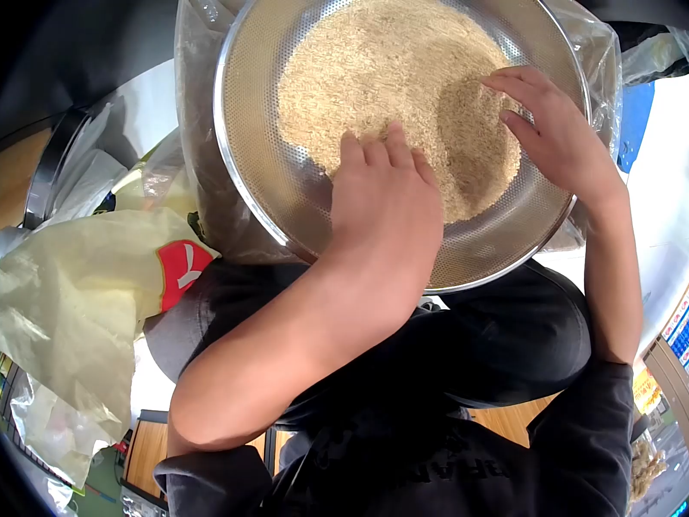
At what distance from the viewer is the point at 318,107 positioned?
240 millimetres

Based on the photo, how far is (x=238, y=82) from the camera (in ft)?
0.570

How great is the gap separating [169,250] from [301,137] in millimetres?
171

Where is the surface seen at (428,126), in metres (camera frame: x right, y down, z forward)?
(0.088, -0.144, 0.250)

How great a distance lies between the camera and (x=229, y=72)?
0.520ft

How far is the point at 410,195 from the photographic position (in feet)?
0.542

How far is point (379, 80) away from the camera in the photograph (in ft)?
0.737

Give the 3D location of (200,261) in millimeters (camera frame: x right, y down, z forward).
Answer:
(-129, 3, 210)

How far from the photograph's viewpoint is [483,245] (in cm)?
24.3

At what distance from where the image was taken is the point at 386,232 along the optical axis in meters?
0.143

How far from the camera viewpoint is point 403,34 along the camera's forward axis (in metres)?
0.200

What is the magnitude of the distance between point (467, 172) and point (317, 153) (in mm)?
172

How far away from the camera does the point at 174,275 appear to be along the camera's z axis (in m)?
0.175

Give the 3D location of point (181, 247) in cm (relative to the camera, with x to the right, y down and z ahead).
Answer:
(-13.9, -0.9, 19.2)

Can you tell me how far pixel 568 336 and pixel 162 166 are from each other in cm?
57.4

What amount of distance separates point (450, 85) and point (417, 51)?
0.194 ft
